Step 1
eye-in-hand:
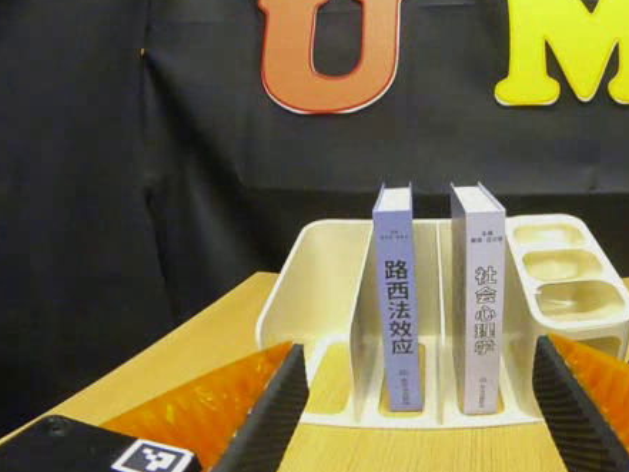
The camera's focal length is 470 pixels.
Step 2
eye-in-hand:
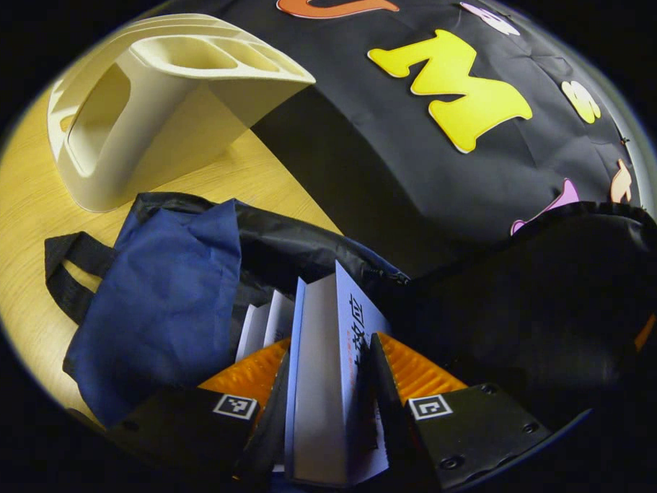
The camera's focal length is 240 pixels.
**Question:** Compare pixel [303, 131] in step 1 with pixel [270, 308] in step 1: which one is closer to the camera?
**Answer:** pixel [270, 308] in step 1

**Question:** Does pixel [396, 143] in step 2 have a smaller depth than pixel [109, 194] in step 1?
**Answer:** Yes.

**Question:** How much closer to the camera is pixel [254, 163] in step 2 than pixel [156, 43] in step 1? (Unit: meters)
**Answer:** 0.447

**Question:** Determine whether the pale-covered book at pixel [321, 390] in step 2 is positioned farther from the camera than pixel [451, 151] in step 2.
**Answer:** No.

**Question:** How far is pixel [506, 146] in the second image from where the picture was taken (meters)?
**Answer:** 0.345

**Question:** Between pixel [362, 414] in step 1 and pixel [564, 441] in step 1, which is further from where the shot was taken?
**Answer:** pixel [362, 414] in step 1

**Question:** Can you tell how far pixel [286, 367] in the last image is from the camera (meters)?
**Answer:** 0.104

